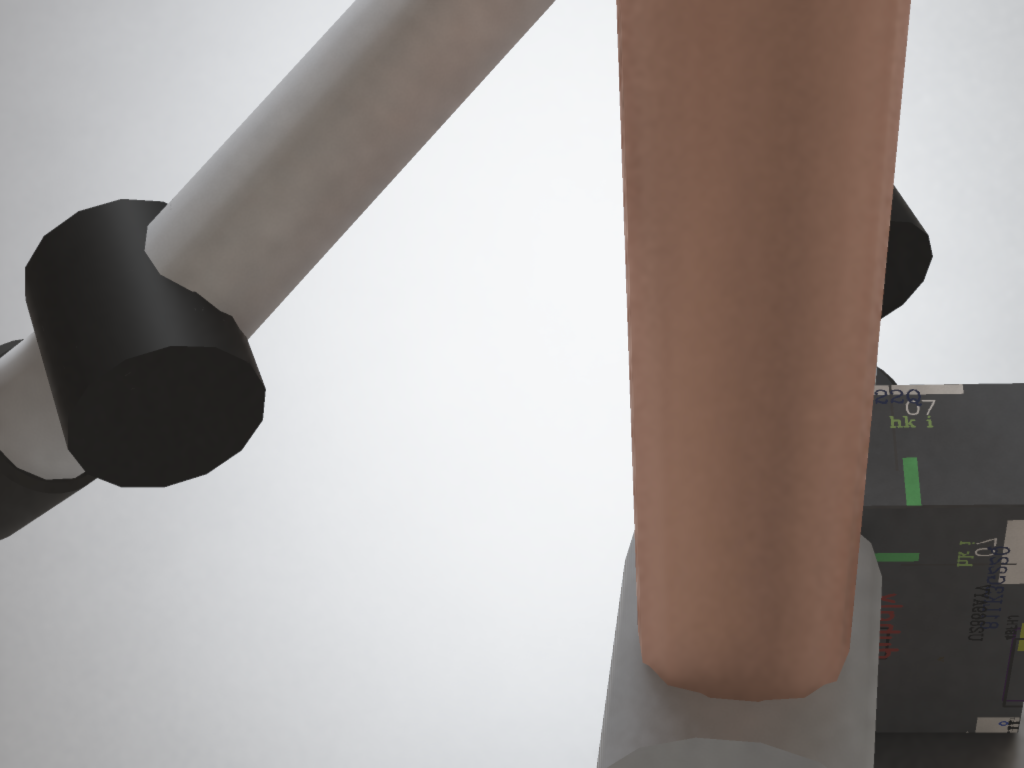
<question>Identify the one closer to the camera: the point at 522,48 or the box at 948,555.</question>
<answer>box at 948,555</answer>
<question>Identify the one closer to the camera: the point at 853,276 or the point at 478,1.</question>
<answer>point at 853,276</answer>
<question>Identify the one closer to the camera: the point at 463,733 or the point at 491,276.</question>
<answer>point at 463,733</answer>
